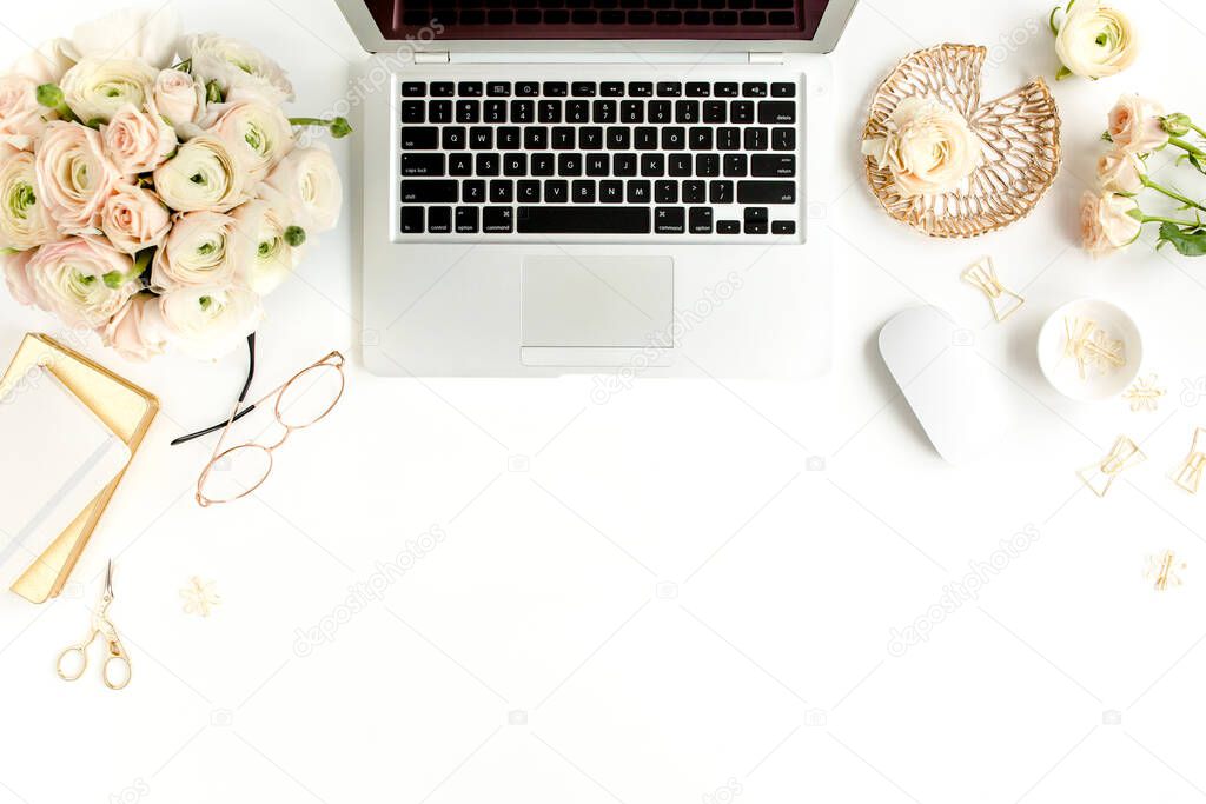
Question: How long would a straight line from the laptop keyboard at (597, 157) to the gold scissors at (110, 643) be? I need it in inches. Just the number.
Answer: 18.9

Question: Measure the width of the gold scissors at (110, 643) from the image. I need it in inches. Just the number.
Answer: 1.7

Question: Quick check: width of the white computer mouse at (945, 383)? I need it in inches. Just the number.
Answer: 2.3

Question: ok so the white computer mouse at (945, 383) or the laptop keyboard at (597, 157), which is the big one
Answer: laptop keyboard

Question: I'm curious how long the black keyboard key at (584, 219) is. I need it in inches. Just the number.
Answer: 3.4

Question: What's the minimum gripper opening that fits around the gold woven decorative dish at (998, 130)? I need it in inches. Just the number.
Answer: 5.3

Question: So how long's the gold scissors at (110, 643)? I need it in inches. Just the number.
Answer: 3.3

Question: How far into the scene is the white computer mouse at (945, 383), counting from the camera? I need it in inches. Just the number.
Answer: 26.4

